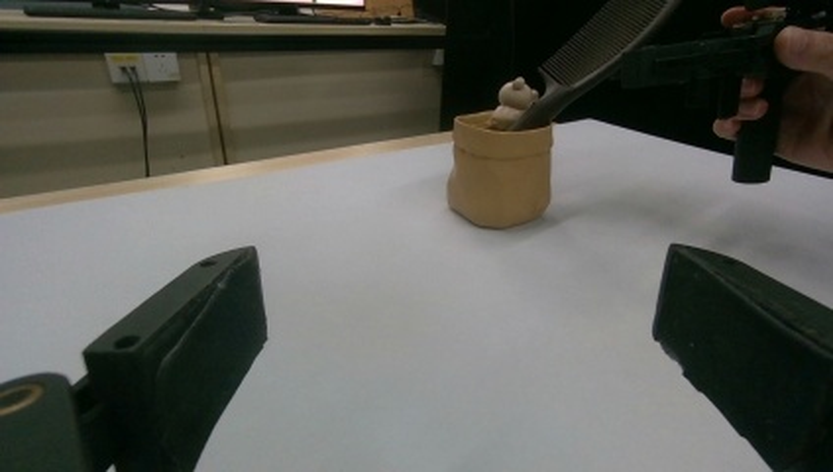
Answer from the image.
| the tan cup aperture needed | 2.9 inches |
